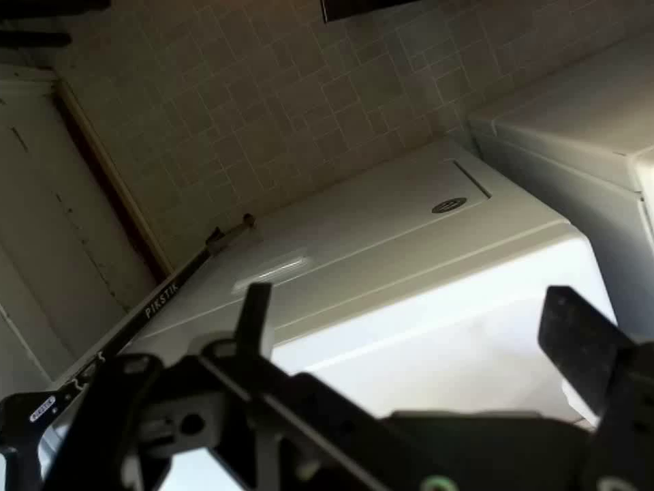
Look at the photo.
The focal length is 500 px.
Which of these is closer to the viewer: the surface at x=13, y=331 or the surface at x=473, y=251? the surface at x=473, y=251
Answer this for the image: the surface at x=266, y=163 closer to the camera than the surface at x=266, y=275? no
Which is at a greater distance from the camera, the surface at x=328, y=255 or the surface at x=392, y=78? the surface at x=392, y=78
